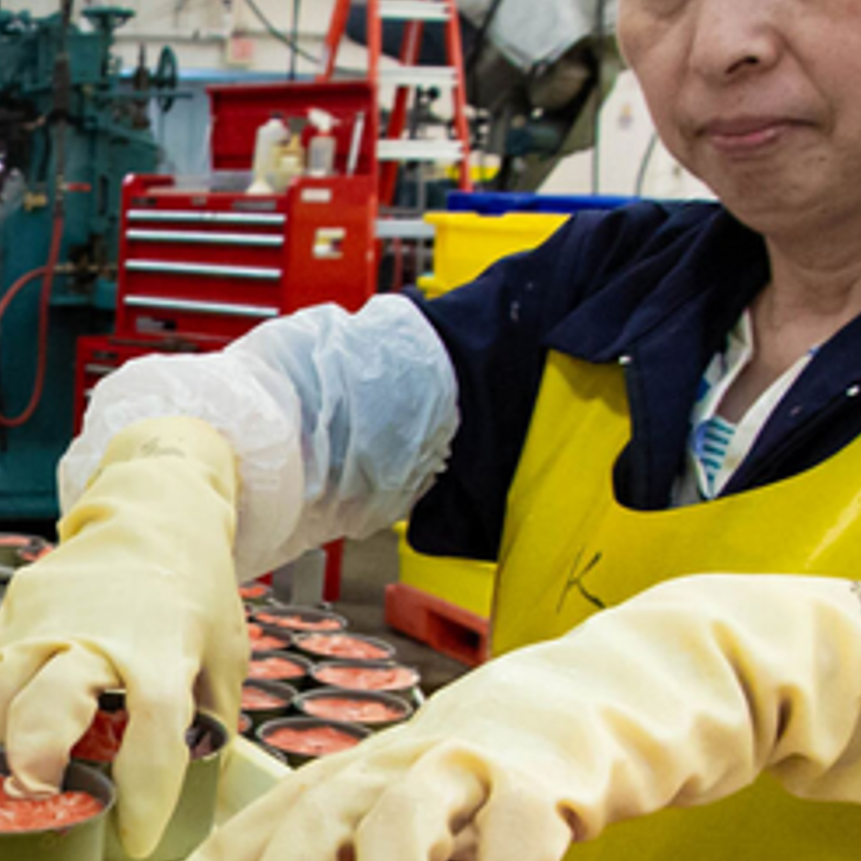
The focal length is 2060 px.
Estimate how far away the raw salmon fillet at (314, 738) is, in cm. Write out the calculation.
Endpoints: (264, 747), (355, 728)
True span ≈ 4.1 cm
Span in pixels = √((355 - 264)² + (747 - 728)²) = 93 px
Depth = focal length × true span / span in pixels = 2060 × 4.1 / 93 = 90.8 cm
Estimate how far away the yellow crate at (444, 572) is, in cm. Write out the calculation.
Endpoints: (395, 527), (490, 614)
True span ≈ 14.4 cm
Span in pixels = √((490 - 395)² + (614 - 527)²) = 129 px
Depth = focal length × true span / span in pixels = 2060 × 14.4 / 129 = 230.0 cm
